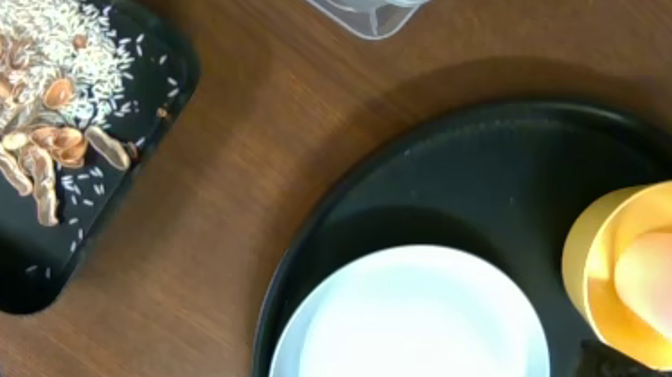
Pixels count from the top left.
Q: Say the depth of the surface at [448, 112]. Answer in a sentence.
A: Relative to the camera, the surface at [448, 112] sits at a depth of 386 millimeters.
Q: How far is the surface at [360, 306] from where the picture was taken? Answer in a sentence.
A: Relative to the camera, the surface at [360, 306] sits at a depth of 386 millimeters.
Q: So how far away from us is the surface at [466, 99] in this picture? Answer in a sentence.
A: The surface at [466, 99] lies at roughly 387 millimeters from the camera.
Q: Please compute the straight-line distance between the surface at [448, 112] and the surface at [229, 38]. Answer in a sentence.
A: The direct distance between the surface at [448, 112] and the surface at [229, 38] works out to 149 millimeters.
